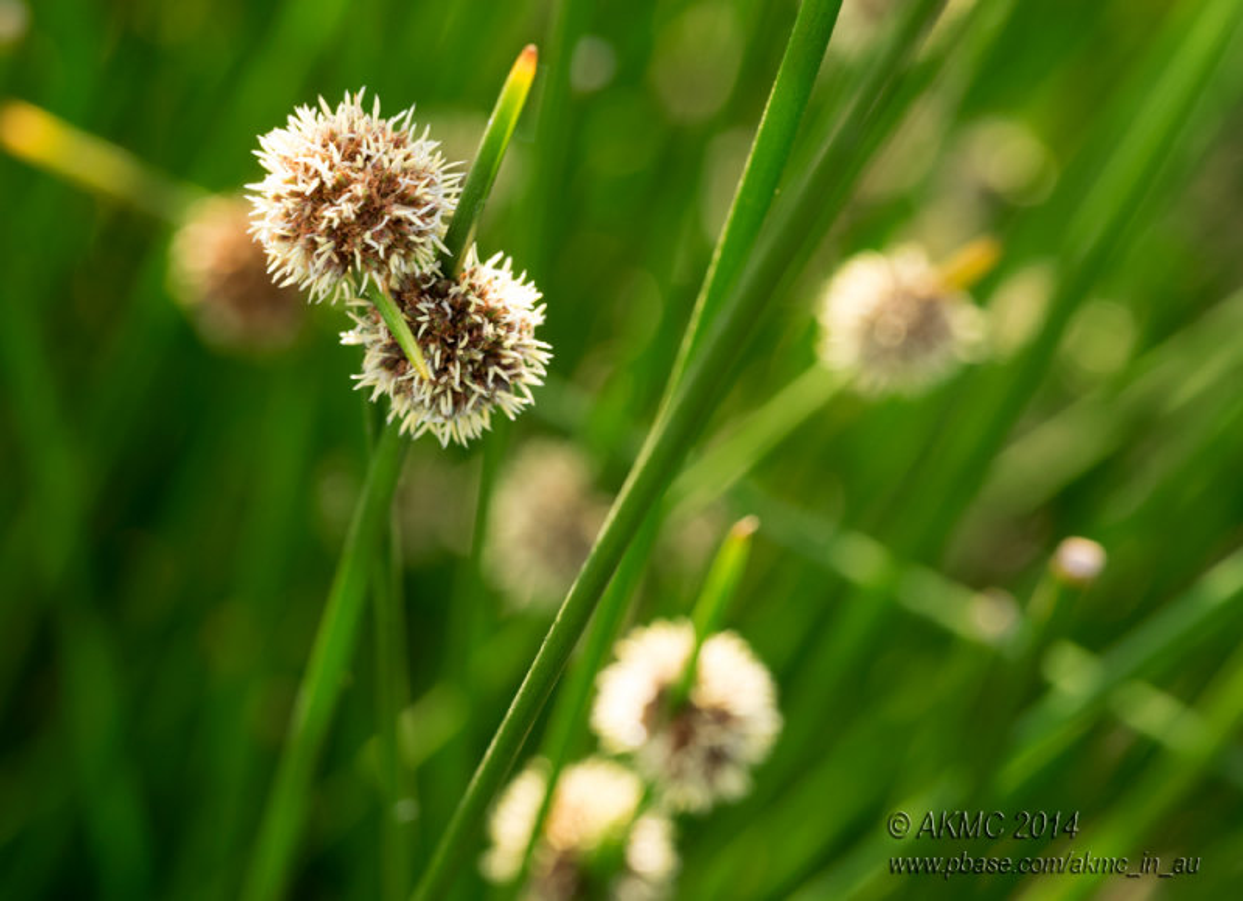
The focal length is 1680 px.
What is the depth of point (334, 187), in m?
0.105
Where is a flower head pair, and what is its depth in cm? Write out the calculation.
Location: (396, 250)
Opposite edges: (291, 117), (508, 415)
Span in pixels = sqrt((508 - 291)**2 + (415 - 117)**2) = 369 px
Actual span ~ 2.3 cm
Depth = focal length * actual span / span in pixels = 1680 * 2.3 / 369 = 10.5 cm
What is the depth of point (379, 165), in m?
0.106
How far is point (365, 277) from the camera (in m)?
0.102
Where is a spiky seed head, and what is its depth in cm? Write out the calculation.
Location: (350, 198)
Opposite edges: (254, 213), (459, 180)
Span in pixels = sqrt((459 - 254)**2 + (213 - 180)**2) = 208 px
Actual span ~ 1.3 cm
Depth = focal length * actual span / span in pixels = 1680 * 1.3 / 208 = 10.5 cm
